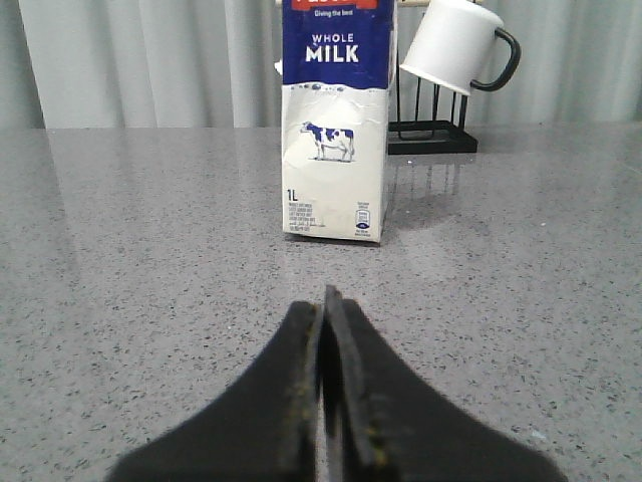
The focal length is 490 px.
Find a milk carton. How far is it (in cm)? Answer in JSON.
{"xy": [339, 42], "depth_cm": 31.9}
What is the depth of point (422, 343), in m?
0.26
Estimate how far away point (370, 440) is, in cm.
6.4
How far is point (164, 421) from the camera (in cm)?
21.0
